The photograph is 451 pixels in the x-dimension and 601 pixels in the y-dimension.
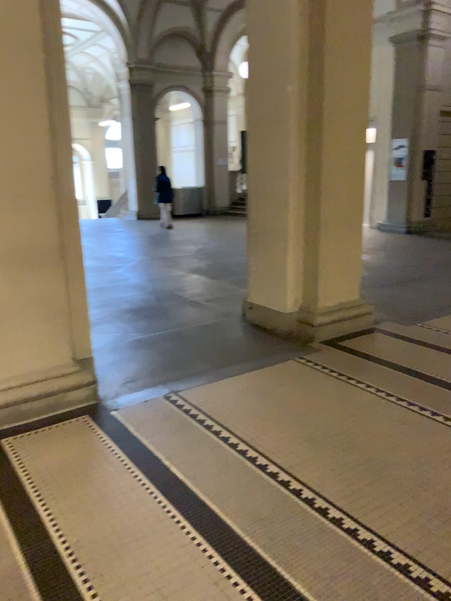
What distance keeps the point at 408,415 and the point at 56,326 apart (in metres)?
2.15

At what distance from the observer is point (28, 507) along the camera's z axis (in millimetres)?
2168

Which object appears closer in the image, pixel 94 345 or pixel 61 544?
pixel 61 544

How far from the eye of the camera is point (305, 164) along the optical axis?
4.16m

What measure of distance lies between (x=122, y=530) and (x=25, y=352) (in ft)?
4.47

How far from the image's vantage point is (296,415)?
2945 millimetres

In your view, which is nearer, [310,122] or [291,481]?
[291,481]

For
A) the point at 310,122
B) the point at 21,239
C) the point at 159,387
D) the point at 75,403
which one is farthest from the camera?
the point at 310,122

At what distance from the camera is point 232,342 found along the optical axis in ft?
14.1

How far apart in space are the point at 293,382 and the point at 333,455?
0.96 metres

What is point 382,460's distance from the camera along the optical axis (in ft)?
8.11

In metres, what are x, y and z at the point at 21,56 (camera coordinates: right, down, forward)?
(-1.09, -1.29, 2.68)

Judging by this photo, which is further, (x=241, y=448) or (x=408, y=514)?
(x=241, y=448)

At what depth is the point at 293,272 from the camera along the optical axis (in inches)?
173

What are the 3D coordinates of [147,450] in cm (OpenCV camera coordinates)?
(-40, 78, 259)

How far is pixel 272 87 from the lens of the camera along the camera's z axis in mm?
4117

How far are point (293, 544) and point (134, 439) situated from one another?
3.63 ft

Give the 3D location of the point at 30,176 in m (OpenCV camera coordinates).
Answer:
(-1.09, -0.68, 2.80)

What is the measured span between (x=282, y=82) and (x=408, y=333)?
2350mm

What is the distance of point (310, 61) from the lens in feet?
13.0

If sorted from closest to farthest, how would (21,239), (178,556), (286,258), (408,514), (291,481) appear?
(178,556), (408,514), (291,481), (21,239), (286,258)

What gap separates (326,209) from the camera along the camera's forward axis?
4207 mm

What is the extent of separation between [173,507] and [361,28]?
12.4 ft
